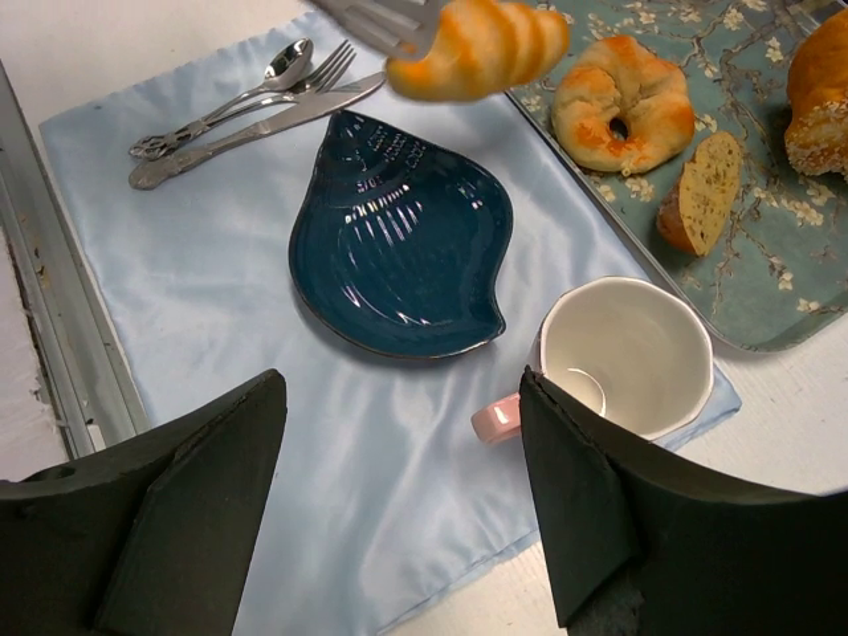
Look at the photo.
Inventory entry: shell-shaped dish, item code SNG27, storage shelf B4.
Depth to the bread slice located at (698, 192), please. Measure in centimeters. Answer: Its depth is about 36 cm.
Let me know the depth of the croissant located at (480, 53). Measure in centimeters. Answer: Its depth is about 31 cm.
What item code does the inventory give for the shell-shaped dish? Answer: The item code for the shell-shaped dish is SNG27.
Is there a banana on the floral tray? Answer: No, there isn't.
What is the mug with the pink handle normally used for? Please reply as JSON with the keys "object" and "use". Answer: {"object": "mug", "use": "holding drinks such as coffee or tea"}
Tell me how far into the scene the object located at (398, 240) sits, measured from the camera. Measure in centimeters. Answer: The object located at (398, 240) sits about 37 cm away.
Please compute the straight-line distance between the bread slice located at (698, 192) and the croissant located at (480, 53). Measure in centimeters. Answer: 18 cm
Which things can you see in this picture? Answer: I can see a shell-shaped dish, a mug, a spoon, a fork, a knife, a light blue cloth, and several baked goods, some of them on a floral tray.
